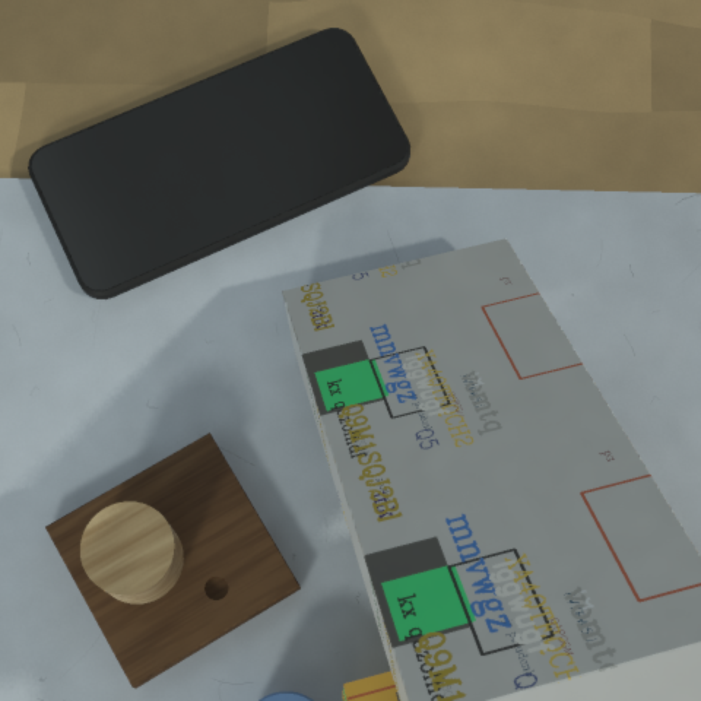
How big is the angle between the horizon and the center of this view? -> 74 degrees
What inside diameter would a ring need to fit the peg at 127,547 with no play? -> 3.5 centimetres
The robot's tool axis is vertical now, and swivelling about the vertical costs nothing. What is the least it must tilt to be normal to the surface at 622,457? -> 39 degrees
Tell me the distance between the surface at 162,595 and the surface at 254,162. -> 19.1 centimetres
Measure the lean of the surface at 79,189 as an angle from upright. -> 90 degrees
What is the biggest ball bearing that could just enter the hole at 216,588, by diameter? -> 0.9 centimetres
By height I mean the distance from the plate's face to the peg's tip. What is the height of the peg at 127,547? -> 3.3 centimetres
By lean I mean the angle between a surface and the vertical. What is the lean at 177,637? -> 90 degrees
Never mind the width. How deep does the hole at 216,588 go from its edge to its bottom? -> 0.4 centimetres
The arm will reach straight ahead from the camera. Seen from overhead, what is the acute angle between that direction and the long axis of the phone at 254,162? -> 62 degrees
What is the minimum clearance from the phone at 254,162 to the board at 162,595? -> 7.4 centimetres
